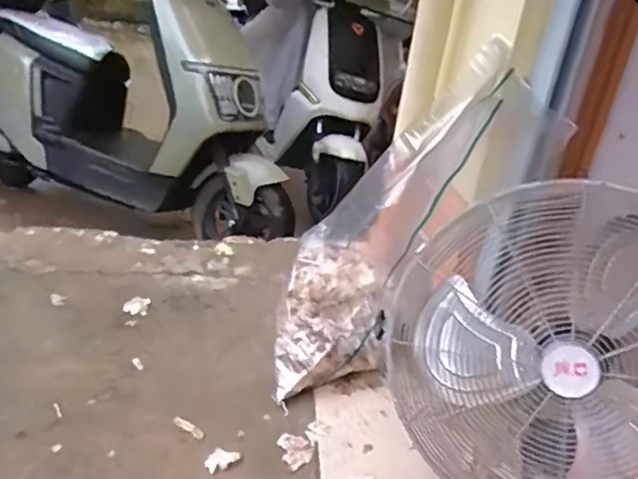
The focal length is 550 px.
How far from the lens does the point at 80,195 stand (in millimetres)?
1922

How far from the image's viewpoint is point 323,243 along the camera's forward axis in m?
1.17

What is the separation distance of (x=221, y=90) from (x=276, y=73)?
750mm

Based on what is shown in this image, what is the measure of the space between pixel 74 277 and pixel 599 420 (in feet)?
3.87

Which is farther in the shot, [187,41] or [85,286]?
[187,41]

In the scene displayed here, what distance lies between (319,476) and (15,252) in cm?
97.8

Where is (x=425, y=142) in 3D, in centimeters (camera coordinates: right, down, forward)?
(20.1, -18.3, 103.8)

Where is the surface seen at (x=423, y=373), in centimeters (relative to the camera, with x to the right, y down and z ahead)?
(16.8, 21.5, 87.9)

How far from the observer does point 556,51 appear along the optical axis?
2.893 feet

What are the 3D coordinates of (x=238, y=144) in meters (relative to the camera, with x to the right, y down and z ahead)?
(-0.285, -0.333, 1.924)

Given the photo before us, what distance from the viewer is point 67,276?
1364 millimetres

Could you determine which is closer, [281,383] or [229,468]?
[229,468]

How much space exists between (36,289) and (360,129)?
1.41m

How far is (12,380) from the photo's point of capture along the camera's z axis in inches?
41.56

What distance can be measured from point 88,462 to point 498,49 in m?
1.01

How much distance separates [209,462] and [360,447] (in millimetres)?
267

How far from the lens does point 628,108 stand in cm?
151.8

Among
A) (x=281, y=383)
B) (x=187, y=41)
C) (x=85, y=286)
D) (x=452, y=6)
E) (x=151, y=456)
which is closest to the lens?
(x=151, y=456)

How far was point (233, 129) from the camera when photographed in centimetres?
184.1

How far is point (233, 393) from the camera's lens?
1.08 metres

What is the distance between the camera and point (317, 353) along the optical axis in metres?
1.07

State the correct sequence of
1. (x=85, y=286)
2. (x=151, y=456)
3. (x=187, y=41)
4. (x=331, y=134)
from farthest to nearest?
(x=331, y=134)
(x=187, y=41)
(x=85, y=286)
(x=151, y=456)

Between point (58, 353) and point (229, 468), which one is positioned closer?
point (229, 468)
